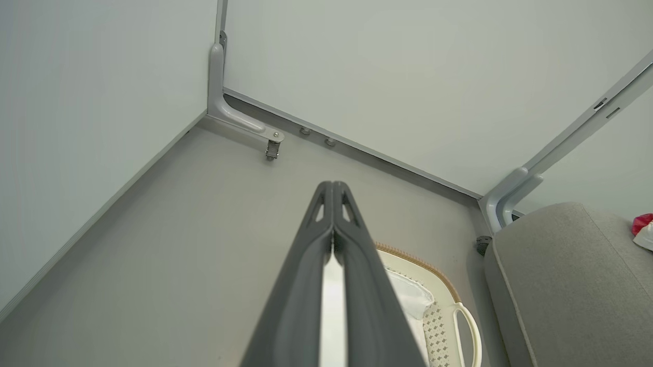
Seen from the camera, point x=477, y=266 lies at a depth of 772 mm.
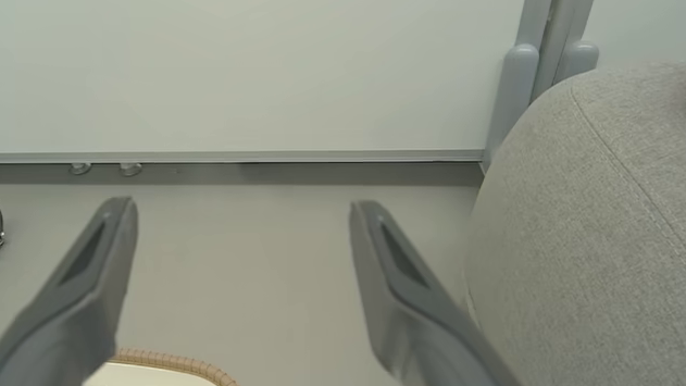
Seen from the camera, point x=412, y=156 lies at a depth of 845 mm.
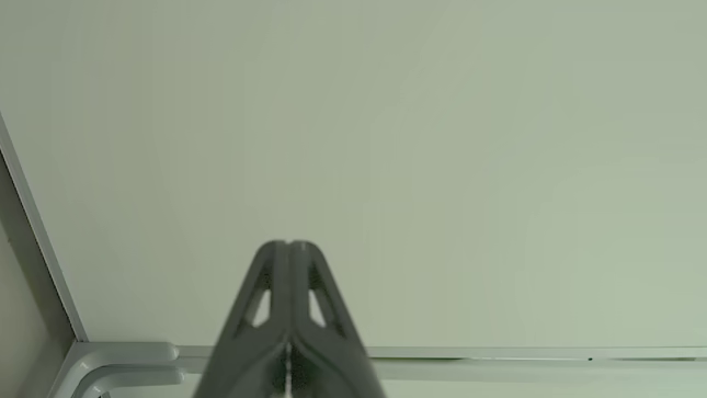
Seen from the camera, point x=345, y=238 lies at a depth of 830 mm.
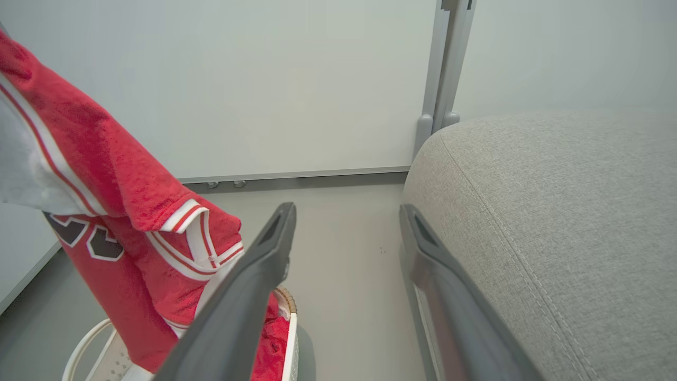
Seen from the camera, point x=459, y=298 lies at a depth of 67 mm.
